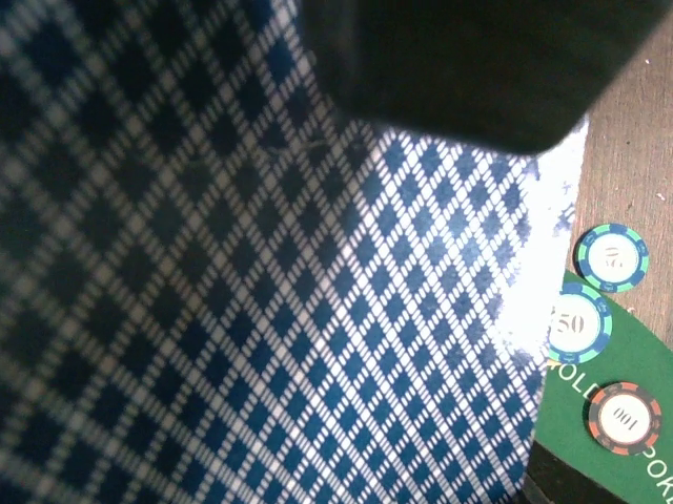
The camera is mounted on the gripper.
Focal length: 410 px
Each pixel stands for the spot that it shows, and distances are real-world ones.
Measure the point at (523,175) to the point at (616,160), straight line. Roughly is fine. 25 cm
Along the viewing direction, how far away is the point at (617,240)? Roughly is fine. 24 cm
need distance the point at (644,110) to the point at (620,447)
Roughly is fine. 20 cm
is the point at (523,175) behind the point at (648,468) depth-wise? Nope
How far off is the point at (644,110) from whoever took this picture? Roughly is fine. 24 cm
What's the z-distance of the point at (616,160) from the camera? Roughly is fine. 24 cm
